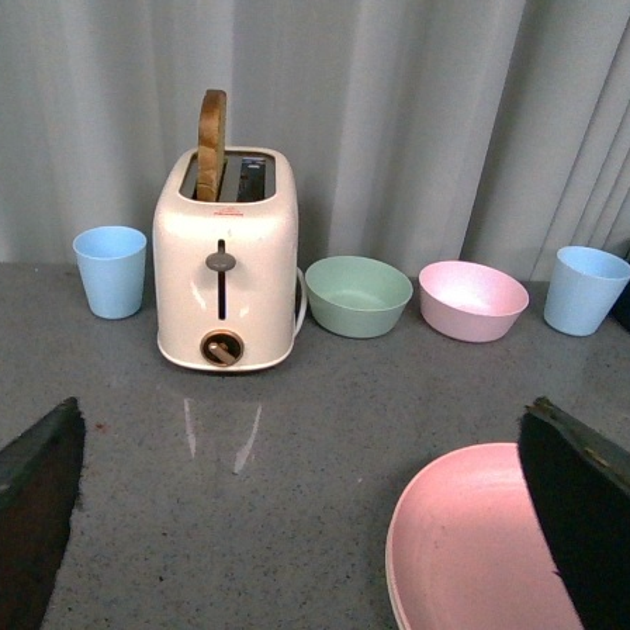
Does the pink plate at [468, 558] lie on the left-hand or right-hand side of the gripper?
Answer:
Right.
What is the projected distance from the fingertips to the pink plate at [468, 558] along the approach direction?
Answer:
163 mm.
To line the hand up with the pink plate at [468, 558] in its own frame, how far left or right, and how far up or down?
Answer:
Right 140 mm / down 273 mm.
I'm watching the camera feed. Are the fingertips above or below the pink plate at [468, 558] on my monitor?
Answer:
Above.
